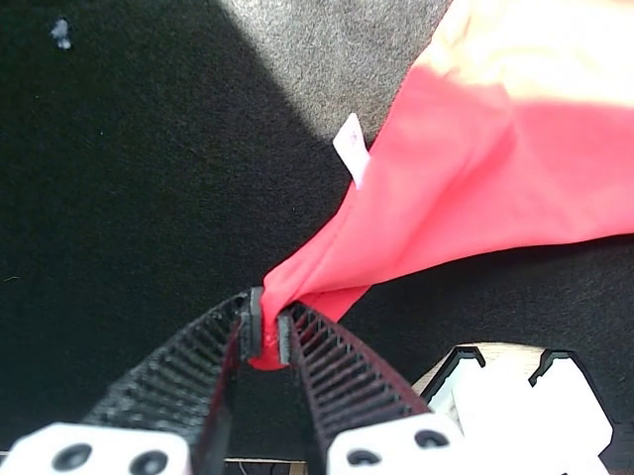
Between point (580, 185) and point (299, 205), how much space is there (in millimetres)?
138

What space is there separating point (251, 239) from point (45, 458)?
19.2cm

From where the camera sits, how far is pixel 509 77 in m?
0.205

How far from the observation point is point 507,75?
8.10 inches

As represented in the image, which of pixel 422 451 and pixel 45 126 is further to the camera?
pixel 45 126

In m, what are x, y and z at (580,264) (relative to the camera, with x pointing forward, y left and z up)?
(0.249, -0.151, -0.019)

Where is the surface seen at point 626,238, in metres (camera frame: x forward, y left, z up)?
(0.244, -0.173, -0.004)

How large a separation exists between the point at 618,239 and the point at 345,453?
23.8 cm

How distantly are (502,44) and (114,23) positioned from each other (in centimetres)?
19.0

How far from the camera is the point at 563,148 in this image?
0.688 feet

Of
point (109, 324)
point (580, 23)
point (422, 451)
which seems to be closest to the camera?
point (422, 451)

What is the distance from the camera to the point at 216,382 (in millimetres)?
93

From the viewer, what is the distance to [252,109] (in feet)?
0.772

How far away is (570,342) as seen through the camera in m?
0.269

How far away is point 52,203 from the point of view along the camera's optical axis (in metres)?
0.265

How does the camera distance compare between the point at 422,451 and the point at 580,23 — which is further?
the point at 580,23

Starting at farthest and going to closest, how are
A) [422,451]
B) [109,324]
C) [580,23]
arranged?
1. [109,324]
2. [580,23]
3. [422,451]

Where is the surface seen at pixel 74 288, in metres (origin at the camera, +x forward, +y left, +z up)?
(0.282, 0.144, -0.036)

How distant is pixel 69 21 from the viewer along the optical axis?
0.766ft

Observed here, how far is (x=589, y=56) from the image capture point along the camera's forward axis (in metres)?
0.203

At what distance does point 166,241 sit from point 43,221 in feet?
0.250

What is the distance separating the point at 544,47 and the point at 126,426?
22.1 centimetres

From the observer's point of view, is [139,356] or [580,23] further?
[139,356]
